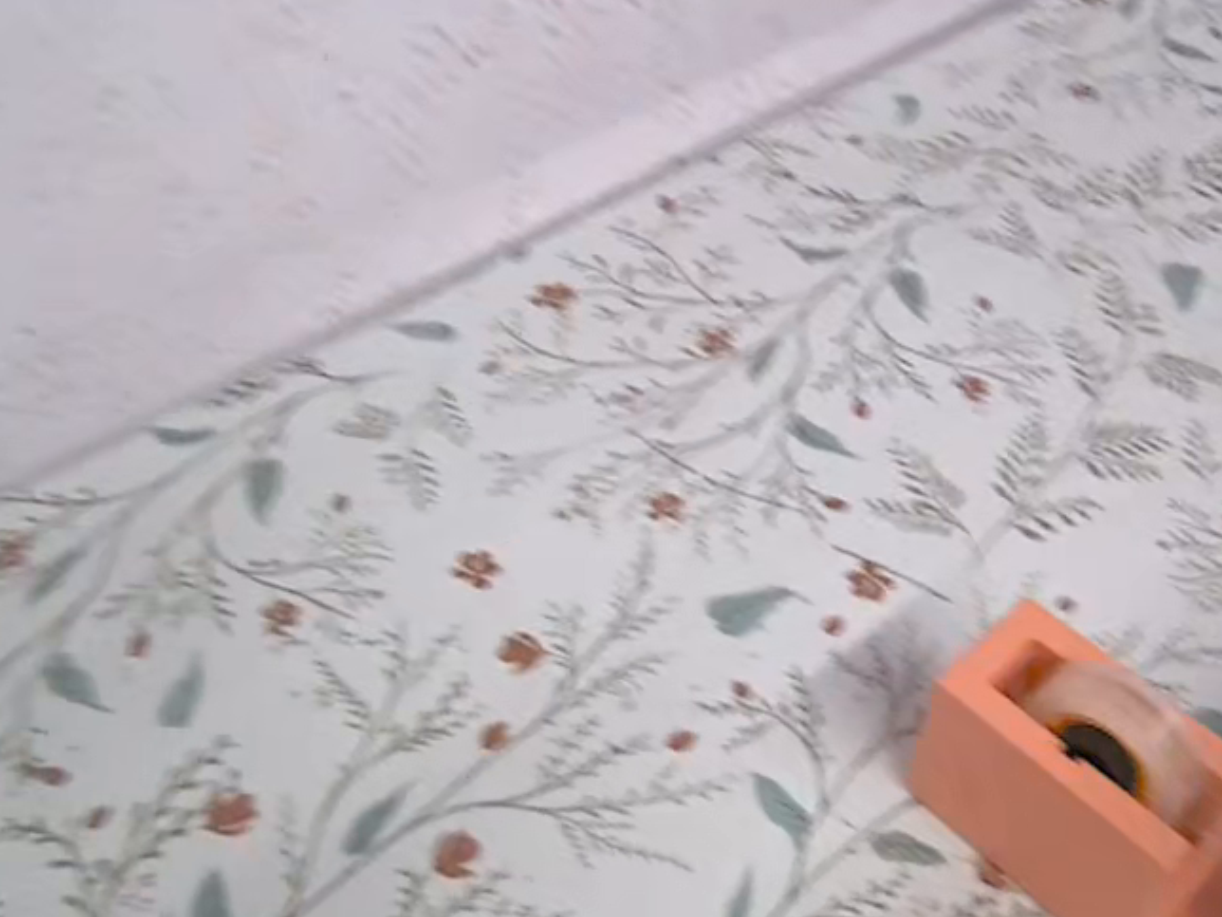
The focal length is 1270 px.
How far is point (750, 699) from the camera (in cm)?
42.2
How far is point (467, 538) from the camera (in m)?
0.46
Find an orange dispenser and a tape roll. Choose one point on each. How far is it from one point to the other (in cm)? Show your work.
Orange dispenser: at (1188, 900), depth ~ 34.4 cm
Tape roll: at (1088, 703), depth ~ 35.1 cm
Difference in the image plane ~ 5.5 cm
Depth difference = 35.1 - 34.4 = 0.7 cm
Total distance = sqrt(difference in the image plane**2 + depth difference**2) = sqrt(5.5**2 + 0.7**2) = 5.5 cm
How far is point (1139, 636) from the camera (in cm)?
43.6
